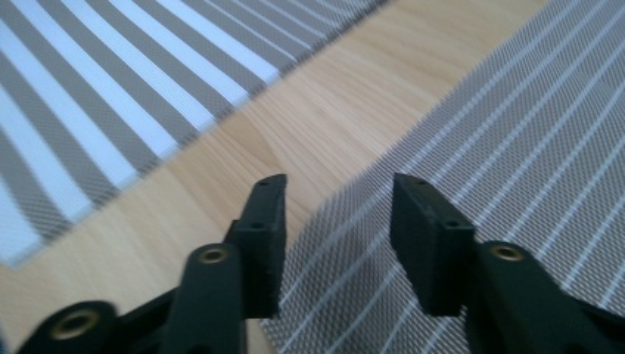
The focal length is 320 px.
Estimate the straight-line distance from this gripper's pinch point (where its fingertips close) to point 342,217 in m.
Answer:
0.026

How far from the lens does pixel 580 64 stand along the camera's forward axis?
0.188m

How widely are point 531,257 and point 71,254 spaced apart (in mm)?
162

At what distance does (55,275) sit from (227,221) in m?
0.072

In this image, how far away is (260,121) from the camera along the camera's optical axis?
169 millimetres

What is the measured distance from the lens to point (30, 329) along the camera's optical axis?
12.0cm

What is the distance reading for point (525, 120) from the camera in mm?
168

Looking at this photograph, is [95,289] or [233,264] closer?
[233,264]

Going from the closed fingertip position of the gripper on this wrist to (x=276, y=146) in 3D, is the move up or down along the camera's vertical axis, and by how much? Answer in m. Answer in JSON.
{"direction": "up", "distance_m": 0.022}

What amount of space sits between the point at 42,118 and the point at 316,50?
15.5cm

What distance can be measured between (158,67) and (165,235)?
0.106 metres

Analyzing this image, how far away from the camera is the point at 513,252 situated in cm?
6.6

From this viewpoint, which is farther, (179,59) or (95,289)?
(179,59)

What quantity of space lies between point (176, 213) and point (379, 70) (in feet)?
0.443

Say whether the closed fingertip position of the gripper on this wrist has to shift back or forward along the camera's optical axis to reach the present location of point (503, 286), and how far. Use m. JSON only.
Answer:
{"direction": "back", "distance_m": 0.056}

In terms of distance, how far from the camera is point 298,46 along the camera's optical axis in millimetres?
196

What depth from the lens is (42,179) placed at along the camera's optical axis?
15.0cm

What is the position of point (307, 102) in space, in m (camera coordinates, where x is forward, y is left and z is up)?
(0.175, 0.003, 0.041)

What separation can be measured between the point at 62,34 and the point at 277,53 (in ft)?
0.453

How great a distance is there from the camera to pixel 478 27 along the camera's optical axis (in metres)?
0.206

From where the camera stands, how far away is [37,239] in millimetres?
136

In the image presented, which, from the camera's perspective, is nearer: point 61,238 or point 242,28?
point 61,238

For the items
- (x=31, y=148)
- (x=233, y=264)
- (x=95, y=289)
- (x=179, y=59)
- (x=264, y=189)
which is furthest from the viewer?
(x=179, y=59)

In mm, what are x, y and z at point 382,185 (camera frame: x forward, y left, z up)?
(150, -33, -4)

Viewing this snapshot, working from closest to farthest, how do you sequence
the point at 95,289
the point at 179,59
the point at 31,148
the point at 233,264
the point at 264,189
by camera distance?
the point at 233,264 < the point at 264,189 < the point at 95,289 < the point at 31,148 < the point at 179,59

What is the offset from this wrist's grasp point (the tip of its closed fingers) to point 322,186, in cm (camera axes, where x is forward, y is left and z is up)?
(3.7, 0.4, 0.2)

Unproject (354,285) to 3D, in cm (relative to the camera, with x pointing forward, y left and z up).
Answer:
(11.1, -1.5, -3.8)
